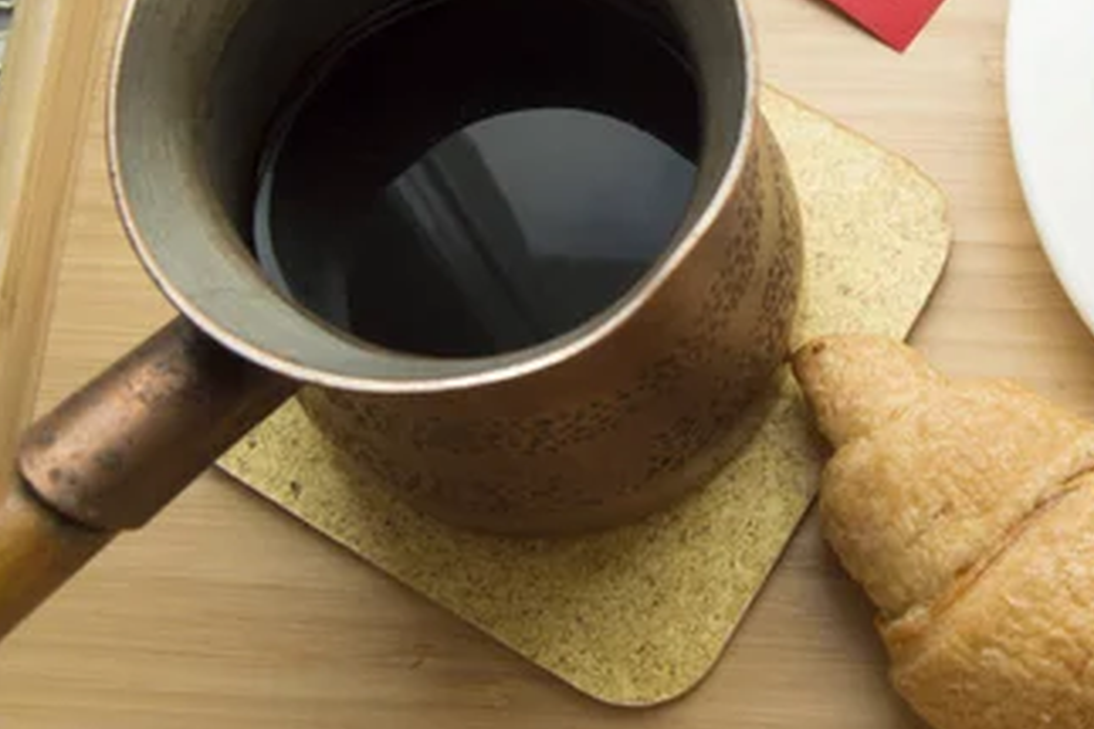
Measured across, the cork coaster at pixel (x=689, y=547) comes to 4 in.
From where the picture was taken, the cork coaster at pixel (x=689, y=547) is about 17 in away.
